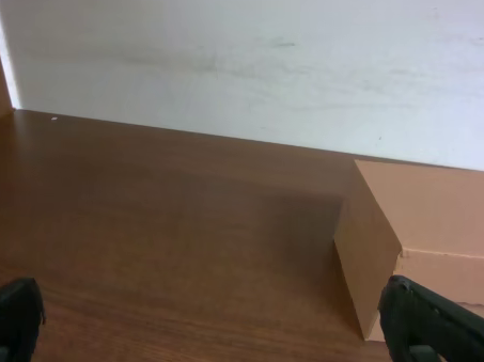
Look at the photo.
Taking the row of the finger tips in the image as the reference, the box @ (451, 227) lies above it.
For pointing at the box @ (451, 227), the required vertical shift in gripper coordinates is down.
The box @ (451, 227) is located 23.0 centimeters from the end effector's fingertips.
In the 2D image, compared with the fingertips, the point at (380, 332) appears lower.
